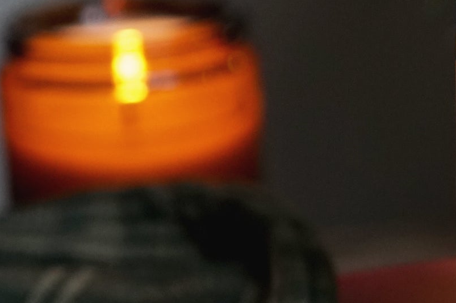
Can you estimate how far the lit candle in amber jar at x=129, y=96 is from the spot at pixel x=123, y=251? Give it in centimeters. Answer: Somewhere around 6.1cm.
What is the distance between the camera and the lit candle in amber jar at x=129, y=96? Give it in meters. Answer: 0.565m from the camera.
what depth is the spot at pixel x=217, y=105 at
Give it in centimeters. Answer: Roughly 58.1cm.
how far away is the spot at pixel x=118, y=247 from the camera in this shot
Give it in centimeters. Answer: That's 51.6cm.
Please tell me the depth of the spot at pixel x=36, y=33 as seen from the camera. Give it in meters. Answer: Approximately 0.576m.
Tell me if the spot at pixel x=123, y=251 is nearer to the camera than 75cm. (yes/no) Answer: yes
